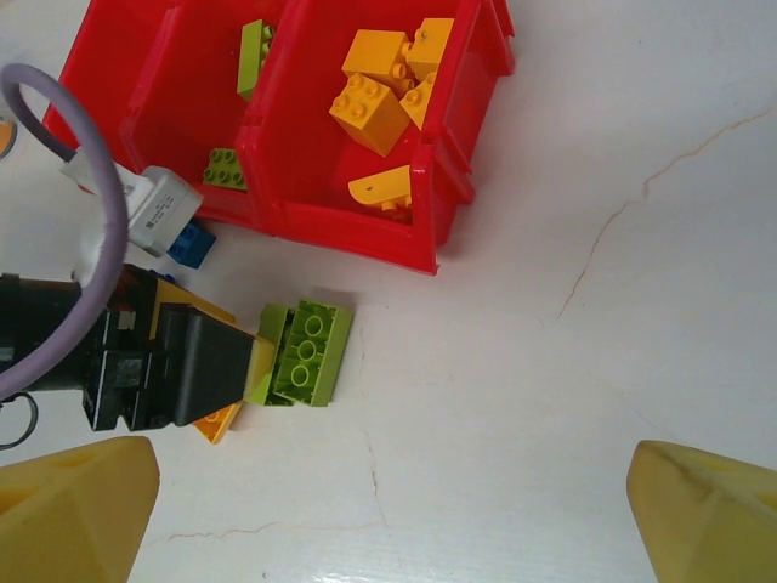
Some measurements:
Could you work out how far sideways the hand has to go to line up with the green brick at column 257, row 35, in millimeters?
105 millimeters to the left.
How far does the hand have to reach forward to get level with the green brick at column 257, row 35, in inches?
13.8 inches.
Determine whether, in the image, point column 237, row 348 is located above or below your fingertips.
In the image, point column 237, row 348 is above the fingertips.
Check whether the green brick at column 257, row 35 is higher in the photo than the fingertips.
Yes.
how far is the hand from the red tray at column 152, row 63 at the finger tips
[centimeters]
Distance is 36.3 centimeters.
